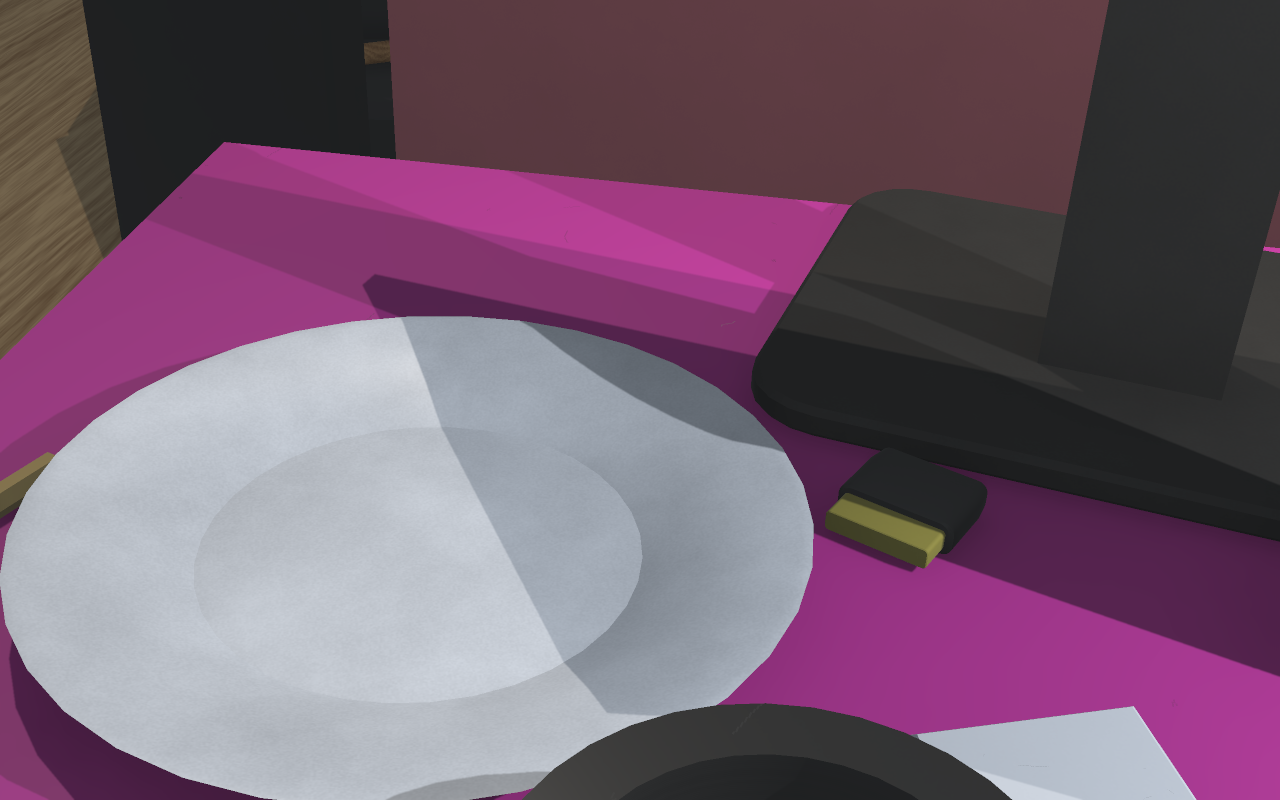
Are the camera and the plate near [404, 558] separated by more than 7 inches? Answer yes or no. Yes
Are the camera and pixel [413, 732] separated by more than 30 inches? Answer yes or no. No
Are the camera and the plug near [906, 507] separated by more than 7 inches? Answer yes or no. Yes
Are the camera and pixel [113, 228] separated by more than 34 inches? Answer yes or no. Yes
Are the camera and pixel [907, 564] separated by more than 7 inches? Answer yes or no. Yes
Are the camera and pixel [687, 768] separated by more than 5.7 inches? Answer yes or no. Yes
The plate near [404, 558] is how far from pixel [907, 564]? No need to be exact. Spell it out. Five inches
